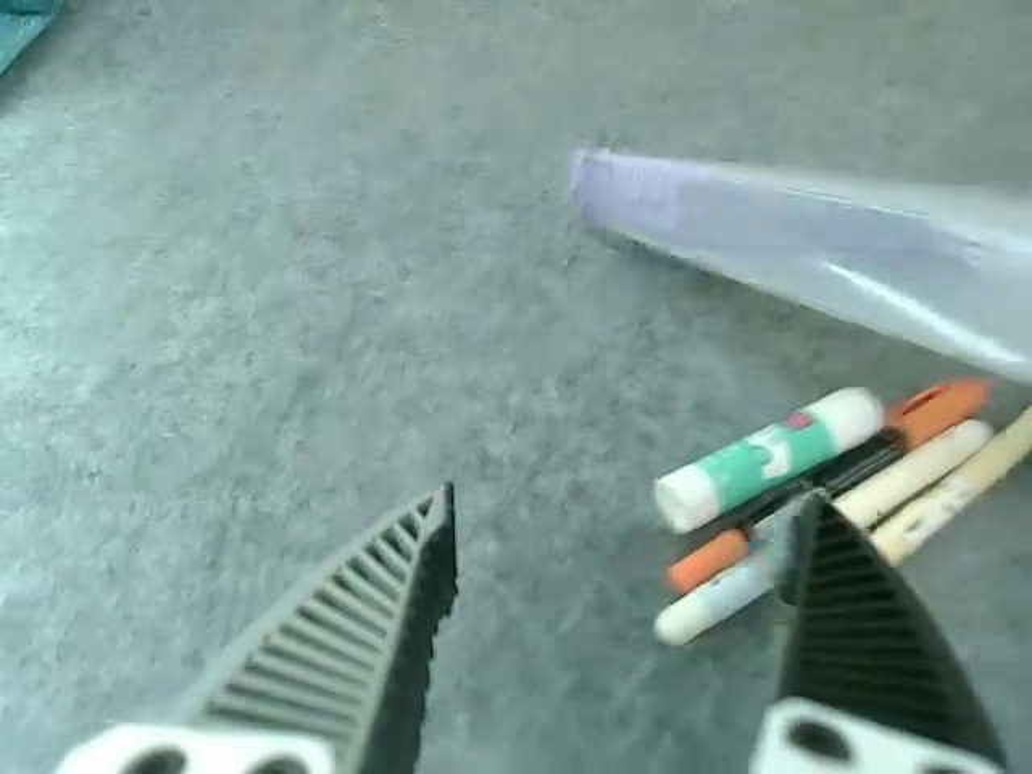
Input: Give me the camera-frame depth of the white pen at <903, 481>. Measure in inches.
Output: 9.6in
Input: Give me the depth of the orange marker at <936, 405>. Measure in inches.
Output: 10.3in
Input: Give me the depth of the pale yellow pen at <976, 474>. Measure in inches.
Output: 9.8in
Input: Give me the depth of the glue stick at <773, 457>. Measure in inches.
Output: 9.5in
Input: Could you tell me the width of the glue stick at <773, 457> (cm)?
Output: 1.8cm
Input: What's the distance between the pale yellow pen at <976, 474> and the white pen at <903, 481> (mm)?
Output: 28mm
